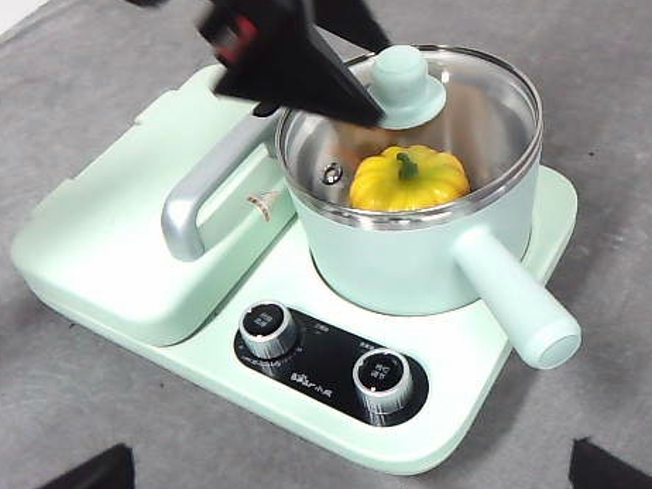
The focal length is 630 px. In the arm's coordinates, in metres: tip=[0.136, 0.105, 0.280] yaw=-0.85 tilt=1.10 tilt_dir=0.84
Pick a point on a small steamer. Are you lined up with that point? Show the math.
Small steamer: at (418, 249)
Going straight down, the gripper lands: below the image
Error right in the image ≈ 0.006 m
Error up in the image ≈ 0.198 m
Image right, in the arm's axes = (cos(yaw), sin(yaw)) = (cos(-0.85), sin(-0.85)) = (0.660, -0.751)
Image up, in the arm's axes = (-sin(yaw), cos(yaw)) = (0.751, 0.660)
Move = error right · image right + error up · image up = 0.006 · (0.660, -0.751) + 0.198 · (0.751, 0.660) = (0.153, 0.126) m
Target = tip + move = (0.136, 0.105) + (0.153, 0.126) = (0.289, 0.231) m
Distance to move = √(0.153² + 0.126²) = 0.198 m
Lined up (within 0.02 m)? 0.198 ≥ 0.02, so no
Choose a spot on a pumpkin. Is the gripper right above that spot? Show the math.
Pumpkin: at (409, 181)
Going straight down, the gripper lands: below the image
Error right in the image ≈ 0.004 m
Error up in the image ≈ 0.267 m
Image right, in the arm's axes = (cos(yaw), sin(yaw)) = (cos(-0.85), sin(-0.85)) = (0.660, -0.751)
Image up, in the arm's axes = (-sin(yaw), cos(yaw)) = (0.751, 0.660)
Move = error right · image right + error up · image up = 0.004 · (0.660, -0.751) + 0.267 · (0.751, 0.660) = (0.203, 0.173) m
Target = tip + move = (0.136, 0.105) + (0.203, 0.173) = (0.339, 0.278) m
Distance to move = √(0.203² + 0.173²) = 0.267 m
Lined up (within 0.02 m)? 0.267 ≥ 0.02, so no
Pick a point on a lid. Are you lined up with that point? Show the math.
Lid: at (453, 122)
Going straight down, the gripper lands: below the image
Error right in the image ≈ 0.037 m
Error up in the image ≈ 0.299 m
Image right, in the arm's axes = (cos(yaw), sin(yaw)) = (cos(-0.85), sin(-0.85)) = (0.660, -0.751)
Image up, in the arm's axes = (-sin(yaw), cos(yaw)) = (0.751, 0.660)
Move = error right · image right + error up · image up = 0.037 · (0.660, -0.751) + 0.299 · (0.751, 0.660) = (0.249, 0.170) m
Target = tip + move = (0.136, 0.105) + (0.249, 0.170) = (0.385, 0.275) m
Distance to move = √(0.249² + 0.170²) = 0.301 m
Lined up (within 0.02 m)? 0.301 ≥ 0.02, so no
